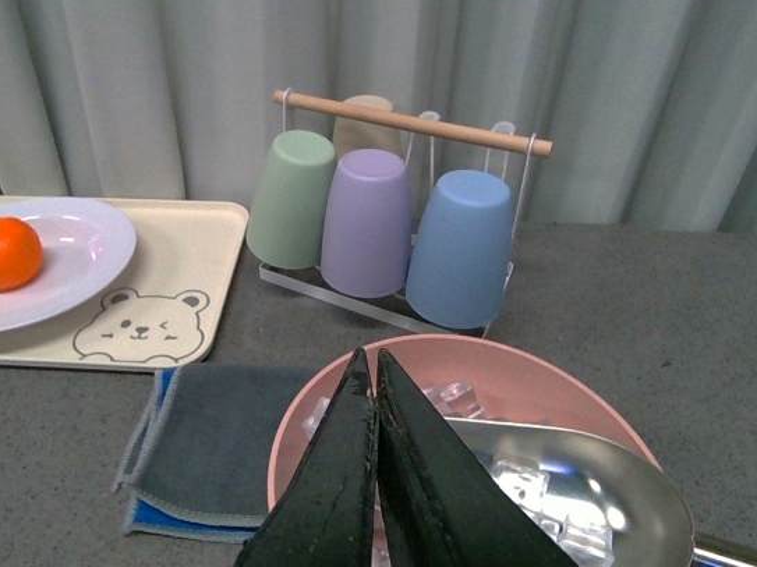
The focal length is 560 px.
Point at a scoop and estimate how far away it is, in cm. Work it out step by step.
Position in the image: (600, 479)
Edges: (550, 515), (608, 440)
Apparent span = √((608 − 550)² + (515 − 440)²) = 95 px
Physical span ≈ 4.8 cm
Distance from the camera = focal length × physical span ÷ apparent span = 560 × 4.8 ÷ 95 = 28.3 cm
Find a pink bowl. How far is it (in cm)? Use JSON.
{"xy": [523, 389], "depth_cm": 34.4}
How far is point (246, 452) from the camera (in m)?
0.385
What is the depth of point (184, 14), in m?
0.573
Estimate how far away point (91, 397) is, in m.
0.443
